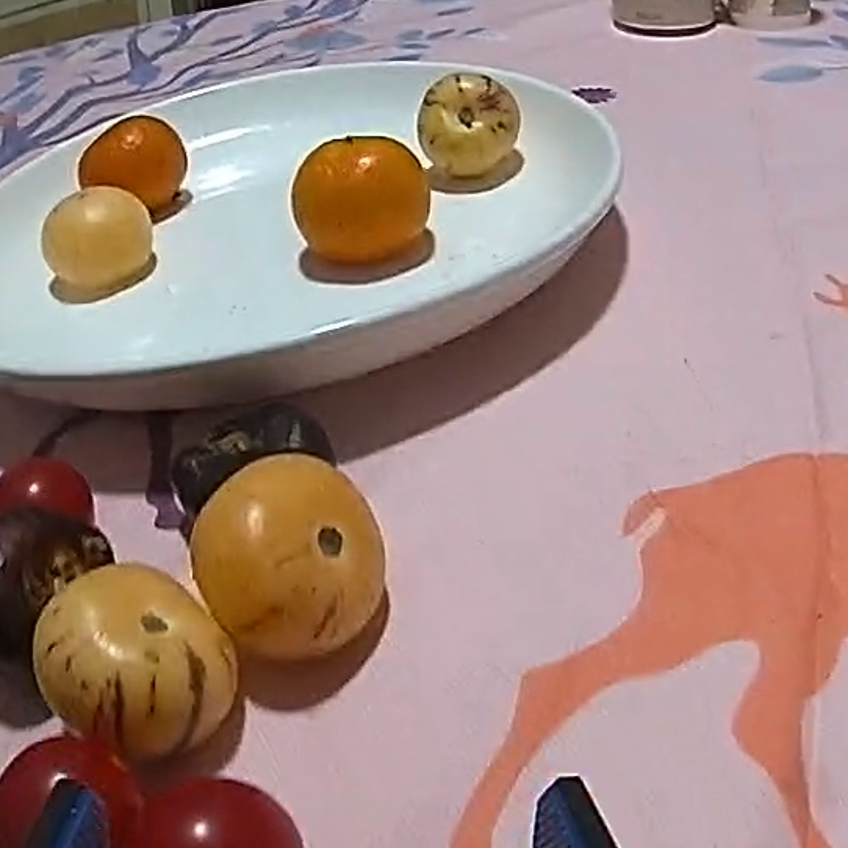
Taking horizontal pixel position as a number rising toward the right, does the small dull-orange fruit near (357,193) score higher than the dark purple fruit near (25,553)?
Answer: yes
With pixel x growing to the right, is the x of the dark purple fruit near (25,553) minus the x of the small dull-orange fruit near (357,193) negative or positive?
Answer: negative
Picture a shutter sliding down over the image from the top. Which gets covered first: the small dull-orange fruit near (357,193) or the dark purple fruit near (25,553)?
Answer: the small dull-orange fruit
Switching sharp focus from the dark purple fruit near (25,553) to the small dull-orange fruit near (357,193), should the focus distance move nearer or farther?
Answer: farther
